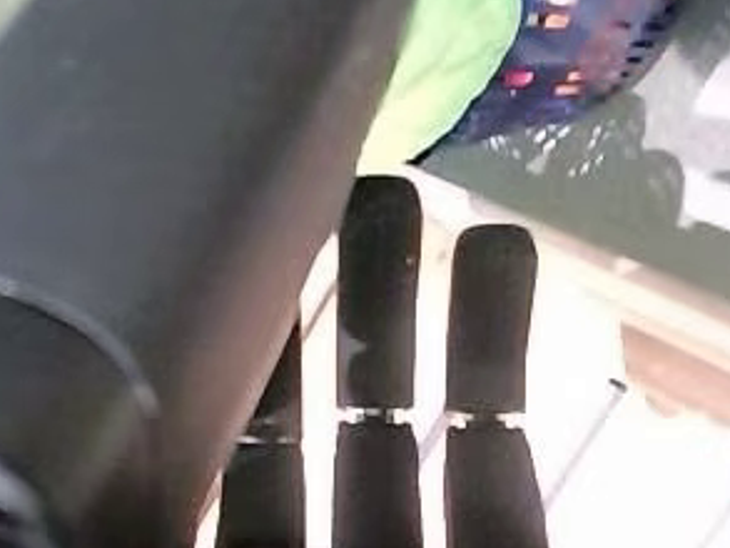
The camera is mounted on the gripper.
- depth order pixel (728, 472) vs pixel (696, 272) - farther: Pixel (696, 272).
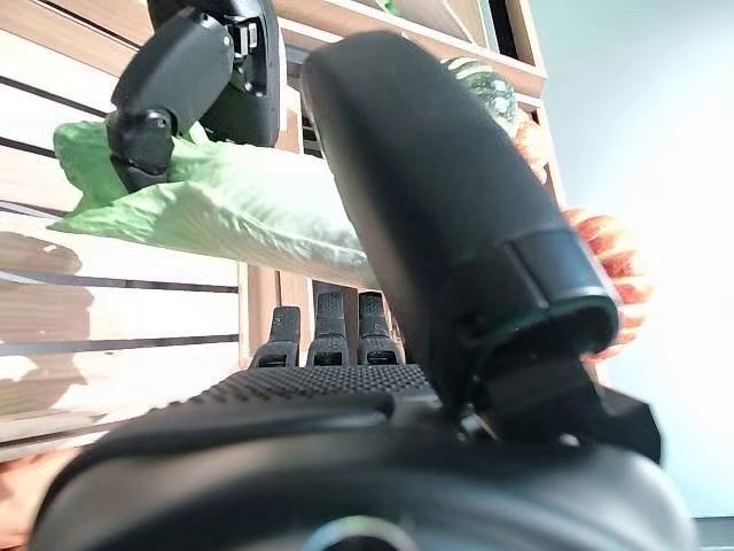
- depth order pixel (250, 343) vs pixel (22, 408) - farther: Pixel (250, 343).
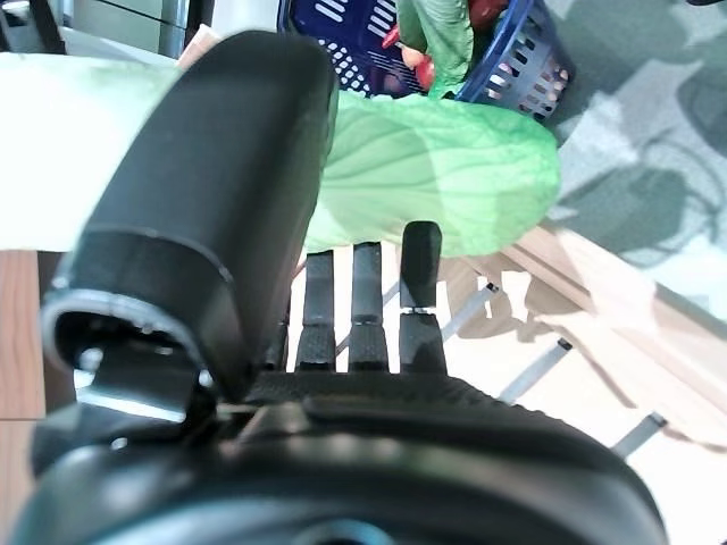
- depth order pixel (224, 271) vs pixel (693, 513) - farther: Pixel (693, 513).
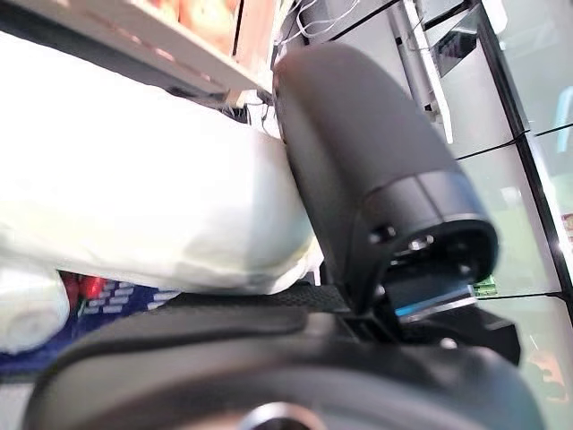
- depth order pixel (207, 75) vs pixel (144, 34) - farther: Pixel (207, 75).
